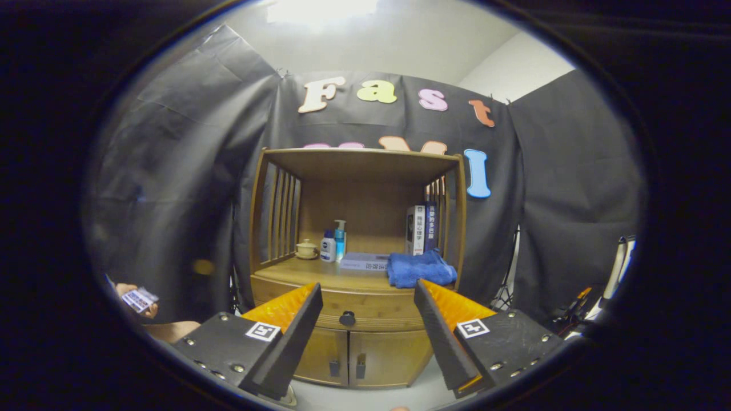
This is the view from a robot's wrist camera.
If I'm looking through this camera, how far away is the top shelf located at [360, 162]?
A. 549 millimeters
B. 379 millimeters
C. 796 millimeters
A. 549 millimeters
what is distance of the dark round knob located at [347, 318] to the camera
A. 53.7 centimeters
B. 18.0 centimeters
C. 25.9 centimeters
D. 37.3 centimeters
D. 37.3 centimeters
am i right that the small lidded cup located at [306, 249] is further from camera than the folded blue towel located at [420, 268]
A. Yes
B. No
A. Yes
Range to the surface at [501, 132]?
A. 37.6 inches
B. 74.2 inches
A. 37.6 inches
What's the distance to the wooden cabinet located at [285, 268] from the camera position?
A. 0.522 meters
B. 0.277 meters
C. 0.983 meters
A. 0.522 meters
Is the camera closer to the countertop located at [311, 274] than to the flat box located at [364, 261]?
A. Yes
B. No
A. Yes
